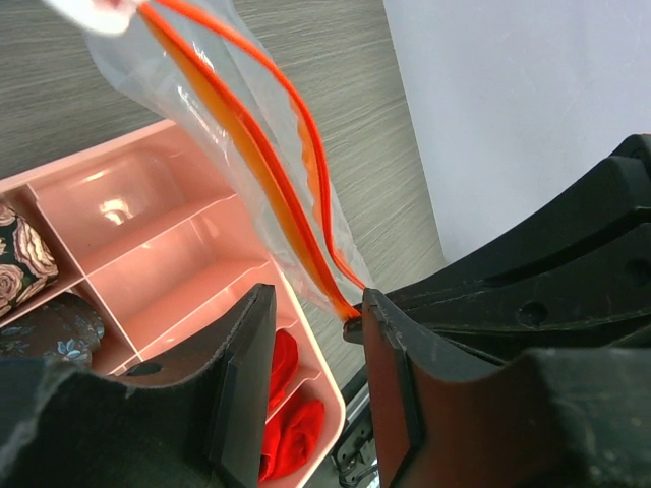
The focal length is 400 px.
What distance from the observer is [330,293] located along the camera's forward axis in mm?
151

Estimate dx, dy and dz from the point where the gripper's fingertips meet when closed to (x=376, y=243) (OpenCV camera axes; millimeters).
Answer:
(72, -22, 397)

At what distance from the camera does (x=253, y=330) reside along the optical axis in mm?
100

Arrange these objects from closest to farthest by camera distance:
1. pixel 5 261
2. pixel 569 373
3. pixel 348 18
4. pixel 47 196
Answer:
pixel 569 373, pixel 5 261, pixel 47 196, pixel 348 18

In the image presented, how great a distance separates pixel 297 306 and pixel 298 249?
201mm

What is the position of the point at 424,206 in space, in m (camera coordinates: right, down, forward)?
(0.156, -0.063, 0.637)

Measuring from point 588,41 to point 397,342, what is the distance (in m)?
0.553

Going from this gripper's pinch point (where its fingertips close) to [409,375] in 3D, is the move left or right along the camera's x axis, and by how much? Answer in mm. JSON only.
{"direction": "right", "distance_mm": 18}

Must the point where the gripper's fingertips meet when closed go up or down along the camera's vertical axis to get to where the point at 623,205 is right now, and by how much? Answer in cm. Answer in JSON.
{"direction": "up", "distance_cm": 3.0}

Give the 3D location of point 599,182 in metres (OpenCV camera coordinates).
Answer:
(0.088, -0.021, 0.127)

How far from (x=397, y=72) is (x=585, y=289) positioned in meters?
0.528

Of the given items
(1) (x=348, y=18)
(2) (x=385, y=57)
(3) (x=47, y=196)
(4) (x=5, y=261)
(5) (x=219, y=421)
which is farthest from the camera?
(2) (x=385, y=57)

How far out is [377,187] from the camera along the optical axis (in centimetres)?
54.6

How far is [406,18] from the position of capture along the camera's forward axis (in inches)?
22.34

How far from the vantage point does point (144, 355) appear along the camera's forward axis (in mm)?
280

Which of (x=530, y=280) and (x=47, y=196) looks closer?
(x=530, y=280)

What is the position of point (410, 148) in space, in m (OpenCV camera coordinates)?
(0.127, -0.147, 0.605)

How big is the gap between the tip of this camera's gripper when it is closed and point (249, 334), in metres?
0.055

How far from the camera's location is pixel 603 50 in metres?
0.467

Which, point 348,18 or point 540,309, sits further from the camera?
point 348,18

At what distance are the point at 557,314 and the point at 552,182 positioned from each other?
0.519m

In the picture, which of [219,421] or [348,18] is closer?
[219,421]

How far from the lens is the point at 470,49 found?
55.4cm

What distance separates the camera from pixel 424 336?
9.5cm

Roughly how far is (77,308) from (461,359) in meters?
0.232

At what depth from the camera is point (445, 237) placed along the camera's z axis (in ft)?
2.340

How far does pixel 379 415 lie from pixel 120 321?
265 millimetres
